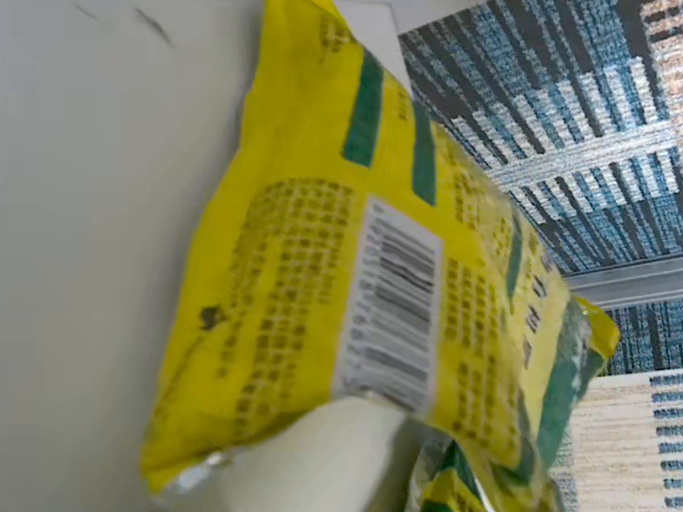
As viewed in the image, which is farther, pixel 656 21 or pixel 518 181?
pixel 518 181

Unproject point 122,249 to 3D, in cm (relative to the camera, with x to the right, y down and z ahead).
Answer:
(-3.2, -0.1, 9.9)

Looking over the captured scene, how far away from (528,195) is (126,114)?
1.255 feet

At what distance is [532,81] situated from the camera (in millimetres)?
316

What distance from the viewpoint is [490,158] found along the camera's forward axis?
15.46 inches

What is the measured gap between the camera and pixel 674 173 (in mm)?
391

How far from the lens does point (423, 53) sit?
30.4 centimetres

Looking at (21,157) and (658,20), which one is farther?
(658,20)

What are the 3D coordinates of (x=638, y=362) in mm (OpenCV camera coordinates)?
(309, 104, 557)

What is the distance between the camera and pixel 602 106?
0.331 m

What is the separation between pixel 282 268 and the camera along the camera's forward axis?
3.57 inches

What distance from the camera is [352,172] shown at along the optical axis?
0.104 m

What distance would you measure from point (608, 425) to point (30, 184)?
0.601 metres

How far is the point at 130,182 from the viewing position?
0.102m

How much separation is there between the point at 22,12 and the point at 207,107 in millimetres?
33

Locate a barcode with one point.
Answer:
[396,300]

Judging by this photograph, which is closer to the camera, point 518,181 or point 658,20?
point 658,20

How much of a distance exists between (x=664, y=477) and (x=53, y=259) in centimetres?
59.4
